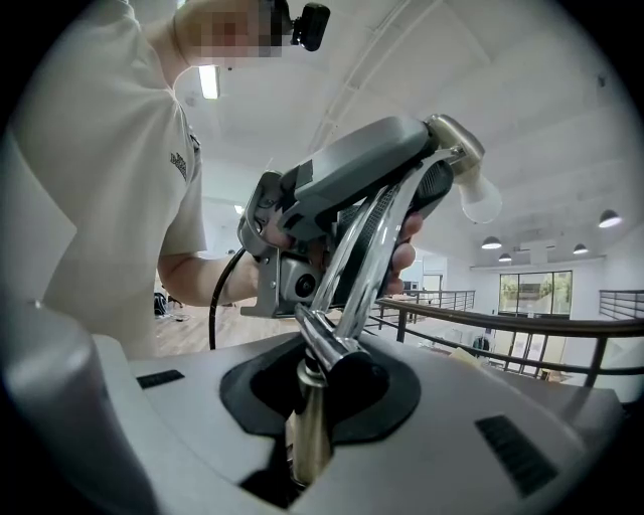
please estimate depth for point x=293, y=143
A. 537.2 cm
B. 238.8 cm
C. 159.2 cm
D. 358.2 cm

B

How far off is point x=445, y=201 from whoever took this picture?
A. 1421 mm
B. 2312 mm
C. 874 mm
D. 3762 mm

D

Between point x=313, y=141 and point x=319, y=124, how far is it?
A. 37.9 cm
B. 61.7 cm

A

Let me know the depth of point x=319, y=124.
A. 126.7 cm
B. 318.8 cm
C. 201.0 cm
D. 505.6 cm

C

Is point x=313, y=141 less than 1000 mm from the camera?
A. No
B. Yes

A

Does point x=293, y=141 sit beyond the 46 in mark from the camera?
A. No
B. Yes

B

